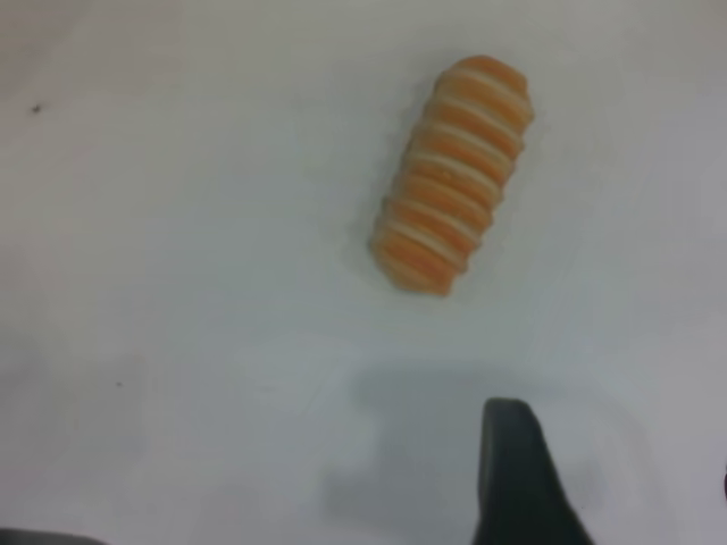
Measured across, the bread at (466, 147) comes to 61 millimeters.
The longest measurement of the bread at (466, 147) is around 143 millimeters.
